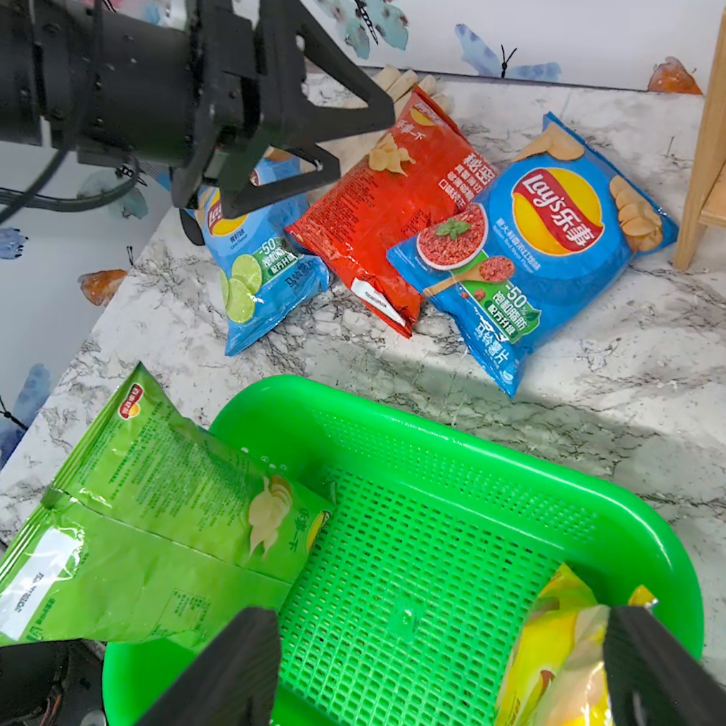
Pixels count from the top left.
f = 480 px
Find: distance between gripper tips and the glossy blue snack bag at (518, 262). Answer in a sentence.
The gap between the jaw tips and the glossy blue snack bag at (518, 262) is about 346 mm.
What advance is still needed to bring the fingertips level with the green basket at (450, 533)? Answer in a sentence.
For the fingertips to be even with the green basket at (450, 533), the arm must advance 241 mm.
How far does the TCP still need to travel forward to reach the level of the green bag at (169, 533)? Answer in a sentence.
In the pointing direction, the distance still to close between the jaws and the green bag at (169, 533) is 170 mm.
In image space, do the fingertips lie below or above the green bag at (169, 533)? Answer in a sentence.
In the shot, the fingertips are below the green bag at (169, 533).
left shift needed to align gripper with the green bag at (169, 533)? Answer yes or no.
yes
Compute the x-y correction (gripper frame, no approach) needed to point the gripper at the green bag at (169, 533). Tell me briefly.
Move 170 mm left and 143 mm down.
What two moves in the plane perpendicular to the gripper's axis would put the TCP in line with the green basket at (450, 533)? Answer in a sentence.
It's 17 mm right and 212 mm down in the gripper's frame.
